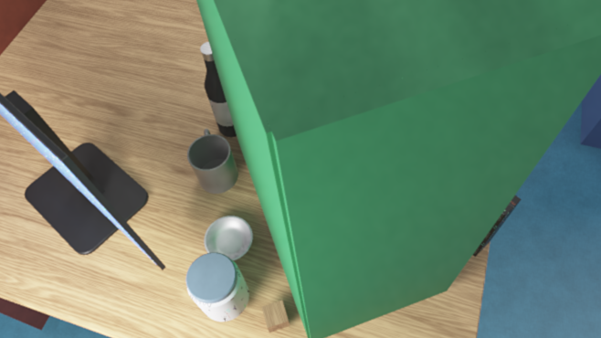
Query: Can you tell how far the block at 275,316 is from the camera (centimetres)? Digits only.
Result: 78.5
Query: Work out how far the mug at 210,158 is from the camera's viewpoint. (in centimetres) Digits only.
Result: 97.7
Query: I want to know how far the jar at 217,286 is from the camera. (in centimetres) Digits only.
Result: 73.1
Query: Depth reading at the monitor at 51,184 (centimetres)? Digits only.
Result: 97.0
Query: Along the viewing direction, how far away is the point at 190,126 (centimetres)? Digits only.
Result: 103.8
